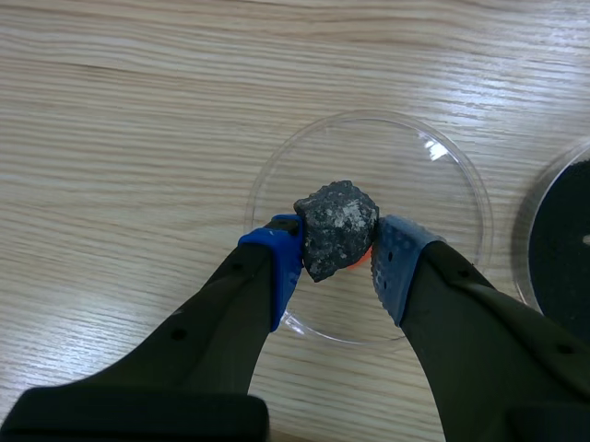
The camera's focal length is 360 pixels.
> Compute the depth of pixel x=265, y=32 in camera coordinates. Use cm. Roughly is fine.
14
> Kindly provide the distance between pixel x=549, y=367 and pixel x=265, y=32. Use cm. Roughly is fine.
14
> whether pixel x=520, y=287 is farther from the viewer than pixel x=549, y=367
yes
